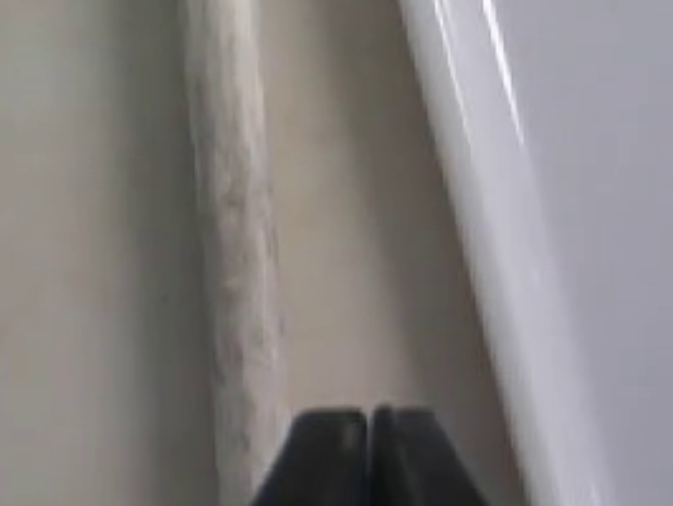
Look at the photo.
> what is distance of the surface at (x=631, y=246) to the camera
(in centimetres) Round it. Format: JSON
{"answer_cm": 24}
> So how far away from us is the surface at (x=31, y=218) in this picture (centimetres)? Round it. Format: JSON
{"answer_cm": 23}
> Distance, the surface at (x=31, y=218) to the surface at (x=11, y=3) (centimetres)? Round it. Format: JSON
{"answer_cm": 4}
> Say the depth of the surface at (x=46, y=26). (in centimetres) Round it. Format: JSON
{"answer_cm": 22}
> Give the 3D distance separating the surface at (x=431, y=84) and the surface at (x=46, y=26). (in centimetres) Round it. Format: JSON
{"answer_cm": 7}
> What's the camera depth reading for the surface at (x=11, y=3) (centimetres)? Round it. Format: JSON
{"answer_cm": 22}
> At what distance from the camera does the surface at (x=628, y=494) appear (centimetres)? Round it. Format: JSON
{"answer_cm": 25}
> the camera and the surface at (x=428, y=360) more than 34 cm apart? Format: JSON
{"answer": false}
